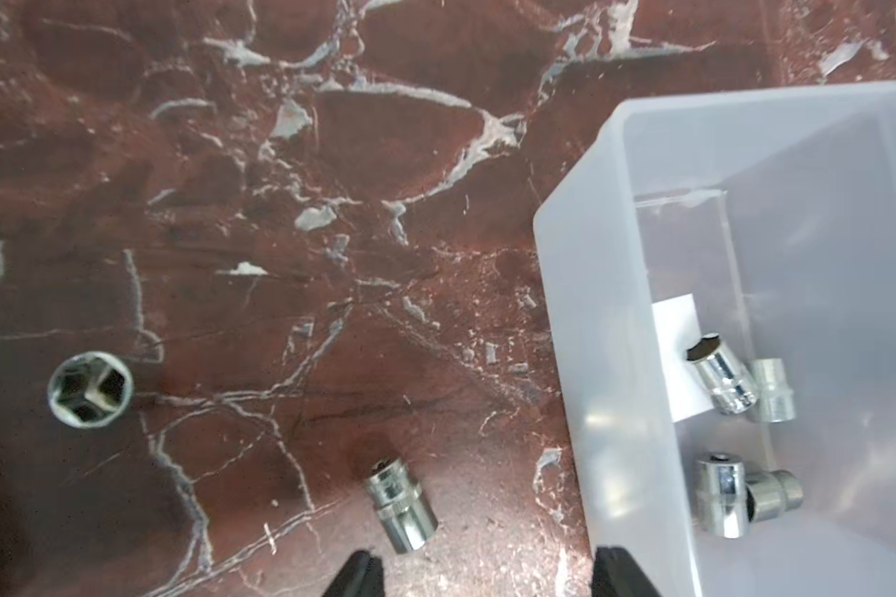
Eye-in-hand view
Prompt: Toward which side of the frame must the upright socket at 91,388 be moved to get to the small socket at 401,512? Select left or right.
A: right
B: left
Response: A

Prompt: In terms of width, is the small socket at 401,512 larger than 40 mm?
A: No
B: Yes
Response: A

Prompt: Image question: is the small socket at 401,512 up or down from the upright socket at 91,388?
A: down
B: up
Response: A

